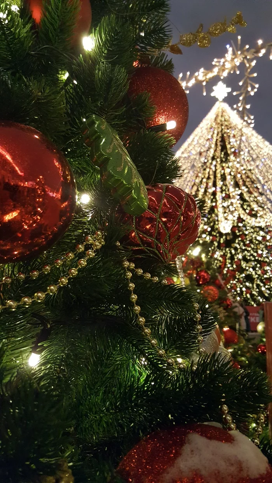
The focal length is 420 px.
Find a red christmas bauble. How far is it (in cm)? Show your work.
Pixel: (164, 223)
Edge pixels: (135, 253), (192, 196)
Apparent size = √((192 − 135)² + (253 − 196)²) = 81 px
Actual size ≈ 10.1 cm
Distance from the camera = focal length × actual size ÷ apparent size = 420 × 10.1 ÷ 81 = 52.4 cm
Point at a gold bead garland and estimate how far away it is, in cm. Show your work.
Pixel: (142, 320)
Edge pixels: (116, 243), (185, 367)
Apparent size = √((185 − 116)² + (367 − 243)²) = 142 px
Actual size ≈ 16.1 cm
Distance from the camera = focal length × actual size ÷ apparent size = 420 × 16.1 ÷ 142 = 47.6 cm
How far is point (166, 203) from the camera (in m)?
0.527
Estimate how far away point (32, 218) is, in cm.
39.8
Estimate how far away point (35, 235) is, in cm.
40.7
